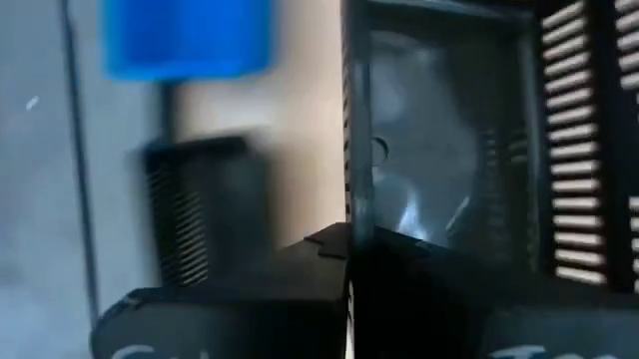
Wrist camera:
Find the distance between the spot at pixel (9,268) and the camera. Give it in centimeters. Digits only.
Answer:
46.2
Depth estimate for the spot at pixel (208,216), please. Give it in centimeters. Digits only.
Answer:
31.7
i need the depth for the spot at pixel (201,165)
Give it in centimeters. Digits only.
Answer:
31.4
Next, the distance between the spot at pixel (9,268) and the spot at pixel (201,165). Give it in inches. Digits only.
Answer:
15.4
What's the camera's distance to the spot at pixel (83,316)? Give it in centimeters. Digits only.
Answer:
41.6
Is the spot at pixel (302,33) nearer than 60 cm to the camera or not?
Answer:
yes
